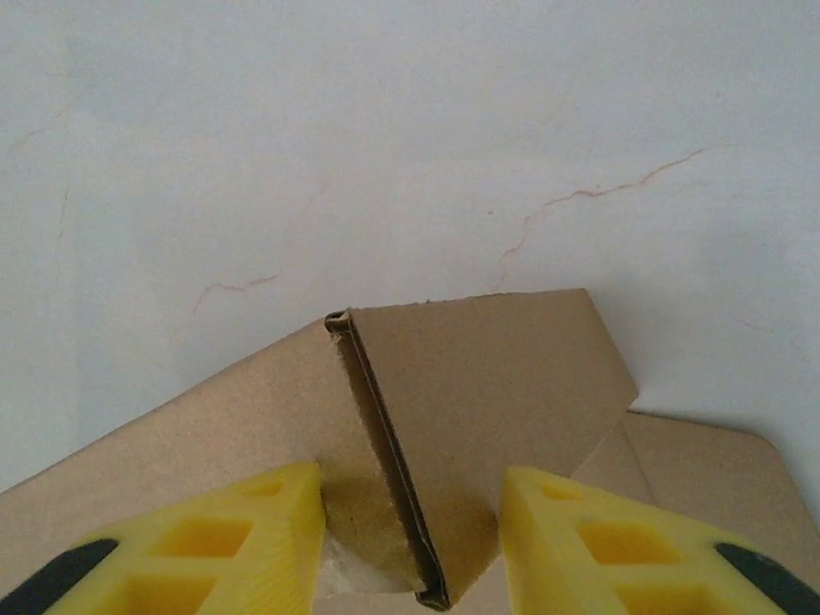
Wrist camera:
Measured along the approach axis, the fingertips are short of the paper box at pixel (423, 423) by 0.007 m.
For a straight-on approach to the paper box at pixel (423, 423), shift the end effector 0.002 m right and 0.009 m up.
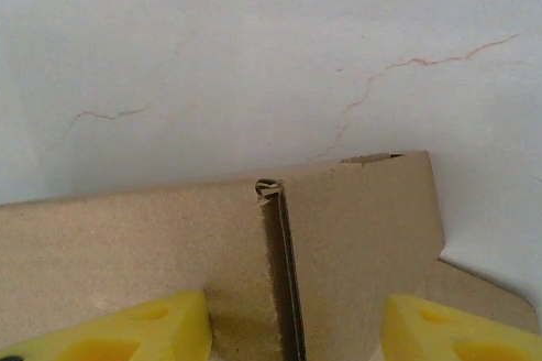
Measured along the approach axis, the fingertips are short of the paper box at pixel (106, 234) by 0.029 m.
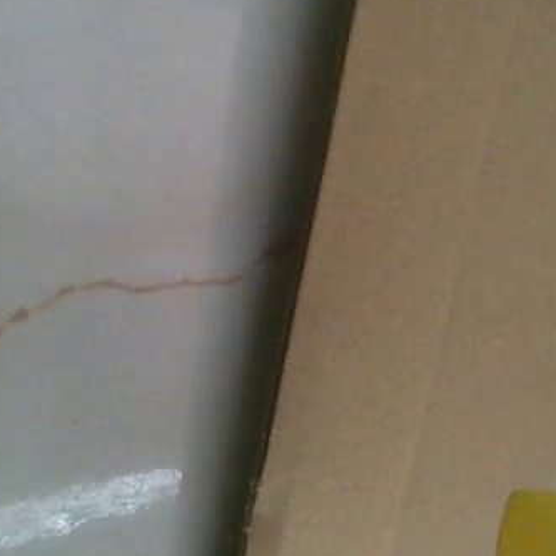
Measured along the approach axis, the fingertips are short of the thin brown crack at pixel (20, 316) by 0.011 m.
